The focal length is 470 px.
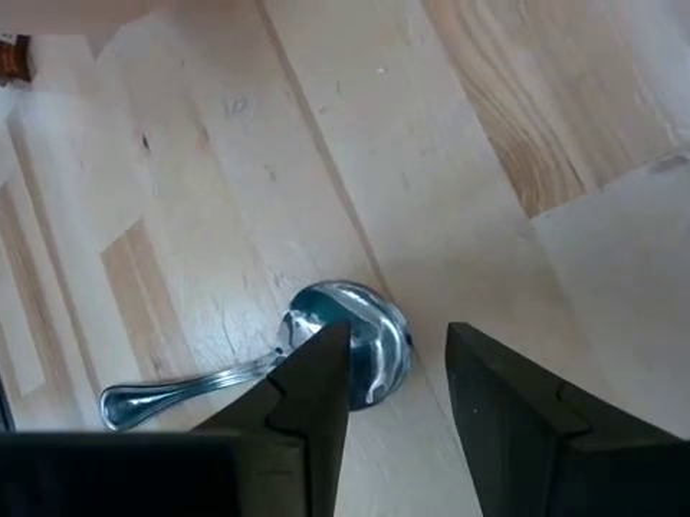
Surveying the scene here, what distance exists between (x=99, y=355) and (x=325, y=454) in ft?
0.626

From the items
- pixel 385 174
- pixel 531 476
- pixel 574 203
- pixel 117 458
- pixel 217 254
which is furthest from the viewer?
pixel 217 254

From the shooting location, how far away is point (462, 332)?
0.310ft

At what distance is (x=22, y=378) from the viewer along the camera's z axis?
274 millimetres

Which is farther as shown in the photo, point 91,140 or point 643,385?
point 91,140

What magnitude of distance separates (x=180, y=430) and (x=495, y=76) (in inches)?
7.11

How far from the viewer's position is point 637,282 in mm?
102

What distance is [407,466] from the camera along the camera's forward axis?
0.139 meters

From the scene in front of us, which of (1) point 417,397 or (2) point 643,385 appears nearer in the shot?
(2) point 643,385

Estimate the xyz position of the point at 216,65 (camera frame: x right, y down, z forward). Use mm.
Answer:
(-46, -69, 167)

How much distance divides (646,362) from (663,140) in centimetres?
4.9

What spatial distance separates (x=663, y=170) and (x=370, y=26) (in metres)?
0.085

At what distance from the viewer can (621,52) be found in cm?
10.0

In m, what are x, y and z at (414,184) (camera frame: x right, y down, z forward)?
(0.020, -0.021, 0.130)

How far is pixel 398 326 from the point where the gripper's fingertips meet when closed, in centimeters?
2.2

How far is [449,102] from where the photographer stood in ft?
0.401

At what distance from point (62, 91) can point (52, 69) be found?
0.045 feet

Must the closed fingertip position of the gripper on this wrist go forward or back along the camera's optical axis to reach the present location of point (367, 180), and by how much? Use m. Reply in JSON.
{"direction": "forward", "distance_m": 0.029}

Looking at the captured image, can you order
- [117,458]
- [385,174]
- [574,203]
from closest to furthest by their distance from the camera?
1. [117,458]
2. [574,203]
3. [385,174]

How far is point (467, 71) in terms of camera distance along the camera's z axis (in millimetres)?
119

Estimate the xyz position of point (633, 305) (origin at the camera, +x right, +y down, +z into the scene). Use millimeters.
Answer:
(65, 11, 103)

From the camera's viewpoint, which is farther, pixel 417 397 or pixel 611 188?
pixel 417 397

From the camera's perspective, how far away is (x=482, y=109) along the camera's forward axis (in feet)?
0.386

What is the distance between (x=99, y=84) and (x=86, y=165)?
38 mm

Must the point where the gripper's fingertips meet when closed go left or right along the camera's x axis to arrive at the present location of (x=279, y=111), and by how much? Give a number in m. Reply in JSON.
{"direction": "left", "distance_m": 0.035}

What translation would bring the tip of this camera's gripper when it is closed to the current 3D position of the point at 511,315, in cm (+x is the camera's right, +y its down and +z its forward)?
(2.9, -0.4, 0.9)

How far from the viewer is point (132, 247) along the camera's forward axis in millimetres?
204
